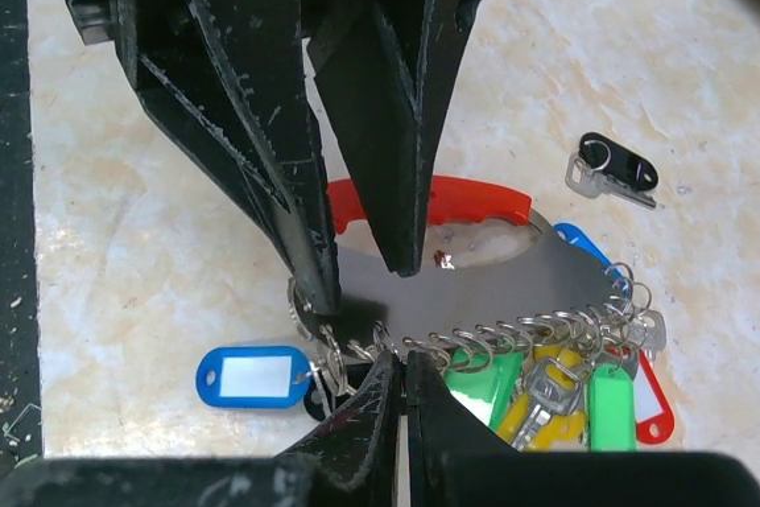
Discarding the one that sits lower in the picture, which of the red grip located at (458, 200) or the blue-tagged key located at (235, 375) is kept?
the red grip
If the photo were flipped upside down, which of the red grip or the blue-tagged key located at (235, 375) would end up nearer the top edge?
the blue-tagged key
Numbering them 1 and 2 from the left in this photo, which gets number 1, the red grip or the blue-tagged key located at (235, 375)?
the blue-tagged key
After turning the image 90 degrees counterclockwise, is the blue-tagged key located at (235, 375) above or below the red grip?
below
